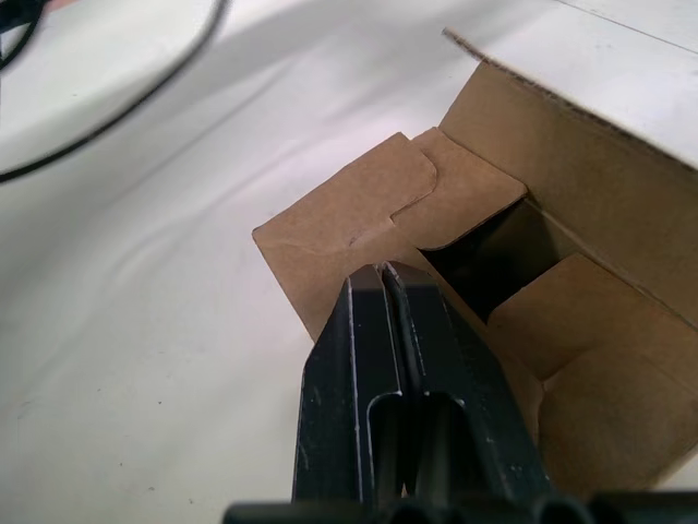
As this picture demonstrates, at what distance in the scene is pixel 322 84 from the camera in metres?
0.27

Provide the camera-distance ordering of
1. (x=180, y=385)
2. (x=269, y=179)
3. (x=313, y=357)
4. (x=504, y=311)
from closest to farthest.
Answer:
1. (x=313, y=357)
2. (x=504, y=311)
3. (x=180, y=385)
4. (x=269, y=179)

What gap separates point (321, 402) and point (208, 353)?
0.12 metres

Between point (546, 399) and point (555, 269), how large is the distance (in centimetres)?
3.2

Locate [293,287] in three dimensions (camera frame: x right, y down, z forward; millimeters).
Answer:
(-15, 8, 116)

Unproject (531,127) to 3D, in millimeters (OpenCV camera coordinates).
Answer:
(46, -33, 107)

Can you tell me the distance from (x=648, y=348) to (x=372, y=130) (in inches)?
6.91

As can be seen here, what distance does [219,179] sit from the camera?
0.24m

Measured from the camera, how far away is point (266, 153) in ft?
0.79

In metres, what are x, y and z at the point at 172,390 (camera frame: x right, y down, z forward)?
(-0.069, 0.051, 0.166)

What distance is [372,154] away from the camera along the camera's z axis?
0.13 meters

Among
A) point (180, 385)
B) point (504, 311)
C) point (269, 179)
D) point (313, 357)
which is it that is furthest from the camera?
point (269, 179)

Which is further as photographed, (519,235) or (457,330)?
(519,235)

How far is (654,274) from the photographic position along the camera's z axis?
9.1cm

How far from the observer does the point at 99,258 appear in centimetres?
22.3

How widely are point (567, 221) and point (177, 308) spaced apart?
160 millimetres

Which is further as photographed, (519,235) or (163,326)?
(163,326)

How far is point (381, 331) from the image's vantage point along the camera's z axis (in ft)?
0.23

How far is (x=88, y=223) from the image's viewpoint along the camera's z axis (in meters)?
0.24

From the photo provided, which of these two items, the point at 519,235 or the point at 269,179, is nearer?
the point at 519,235

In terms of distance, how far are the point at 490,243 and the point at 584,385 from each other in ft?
0.16

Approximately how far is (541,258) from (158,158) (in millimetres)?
231

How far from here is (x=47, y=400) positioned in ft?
0.59
